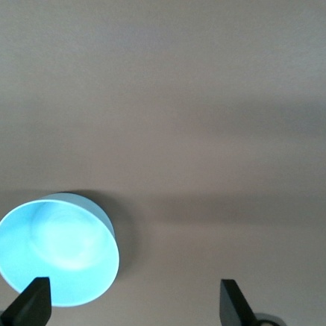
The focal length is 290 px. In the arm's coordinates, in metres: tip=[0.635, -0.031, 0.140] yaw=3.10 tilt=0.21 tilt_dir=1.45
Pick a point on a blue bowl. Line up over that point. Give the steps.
Blue bowl: pixel (54, 250)
Spot straight below the gripper: (147, 194)
Offset right in the picture ≈ -0.104 m
Offset up in the picture ≈ -0.065 m
Picture right, in the arm's axes = (cos(yaw), sin(yaw)) = (cos(3.10), sin(3.10)) = (-0.999, 0.042)
Picture up, in the arm's axes = (-sin(yaw), cos(yaw)) = (-0.042, -0.999)
Move = offset right · picture right + offset up · picture up = -0.104 · (-0.999, 0.042) + (-0.065) · (-0.042, -0.999) = (0.107, 0.061) m
Goal = tip + move = (0.635, -0.031) + (0.107, 0.061) = (0.742, 0.030) m
Length of the move = √(0.107² + 0.061²) = 0.123 m
Lined up before moving (within 0.02 m)? 0.123 ≥ 0.02, so no
